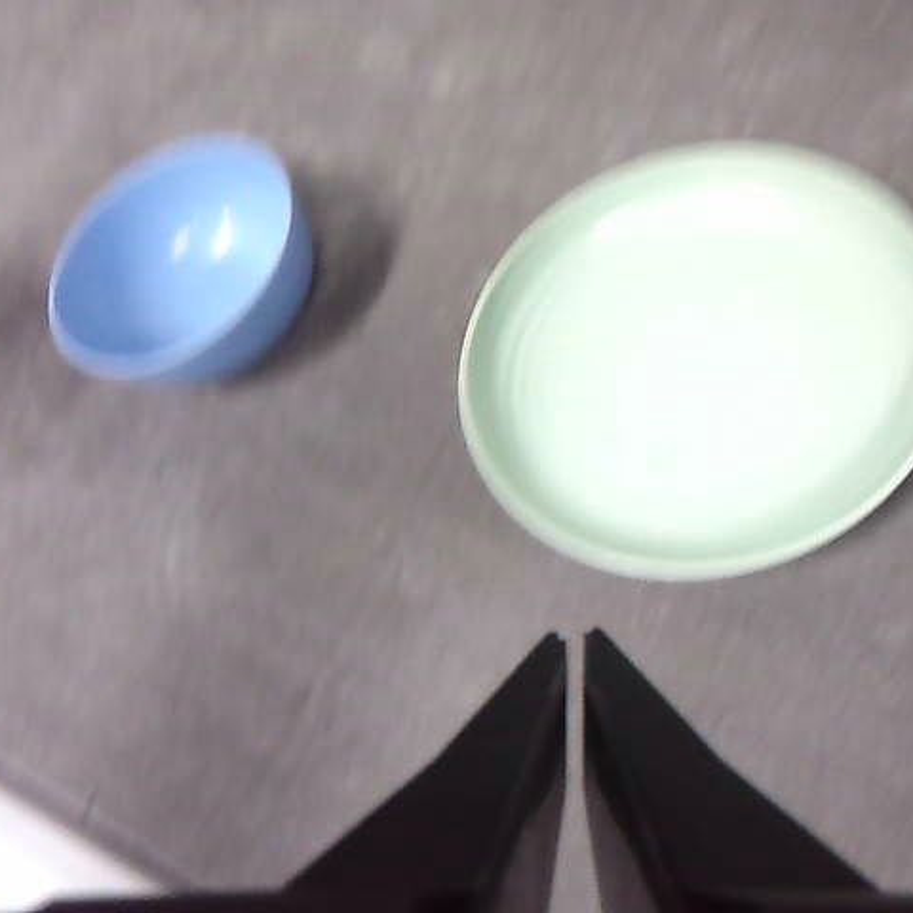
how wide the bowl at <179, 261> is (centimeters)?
It's about 13.2 cm across.

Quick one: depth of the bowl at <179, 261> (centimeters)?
The bowl at <179, 261> sits about 46.6 cm away.

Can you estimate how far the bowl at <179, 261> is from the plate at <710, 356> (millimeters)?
It comes to 294 mm.

